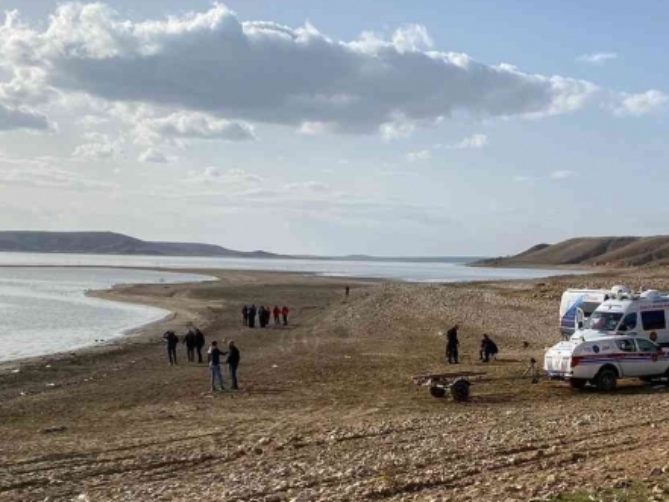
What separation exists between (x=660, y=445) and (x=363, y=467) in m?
5.78

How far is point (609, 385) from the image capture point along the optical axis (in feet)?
83.8

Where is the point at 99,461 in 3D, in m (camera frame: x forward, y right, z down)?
(18.95, -5.14, 4.68)

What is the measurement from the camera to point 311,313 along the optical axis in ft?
230

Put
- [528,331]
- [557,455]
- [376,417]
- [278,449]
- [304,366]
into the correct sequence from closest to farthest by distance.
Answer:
1. [557,455]
2. [278,449]
3. [376,417]
4. [304,366]
5. [528,331]

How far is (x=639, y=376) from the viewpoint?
1021 inches

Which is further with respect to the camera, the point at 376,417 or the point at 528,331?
the point at 528,331

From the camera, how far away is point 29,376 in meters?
35.1

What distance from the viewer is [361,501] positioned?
12860 mm

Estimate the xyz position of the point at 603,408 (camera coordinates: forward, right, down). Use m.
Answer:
(21.83, 7.26, 4.26)

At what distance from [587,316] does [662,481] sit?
21.0m

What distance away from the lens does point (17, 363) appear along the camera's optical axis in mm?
39597

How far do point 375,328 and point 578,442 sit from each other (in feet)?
121

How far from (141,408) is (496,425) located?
483 inches

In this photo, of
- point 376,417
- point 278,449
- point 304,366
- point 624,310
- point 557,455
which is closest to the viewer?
point 557,455

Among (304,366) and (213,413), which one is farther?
(304,366)

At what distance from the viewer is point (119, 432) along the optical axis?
22737mm

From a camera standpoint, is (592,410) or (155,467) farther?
(592,410)

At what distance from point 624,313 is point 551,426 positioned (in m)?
12.8

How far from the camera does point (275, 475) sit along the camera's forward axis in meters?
16.0

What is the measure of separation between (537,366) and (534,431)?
46.5 feet

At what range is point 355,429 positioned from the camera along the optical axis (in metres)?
20.9

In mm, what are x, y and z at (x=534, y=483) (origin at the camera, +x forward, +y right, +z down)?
(12919, 3192, 3718)
